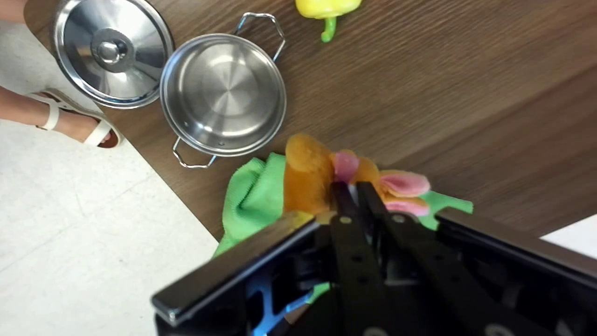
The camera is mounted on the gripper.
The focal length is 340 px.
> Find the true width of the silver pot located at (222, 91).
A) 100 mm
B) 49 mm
A
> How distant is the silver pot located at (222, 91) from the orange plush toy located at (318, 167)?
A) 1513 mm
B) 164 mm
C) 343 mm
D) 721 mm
B
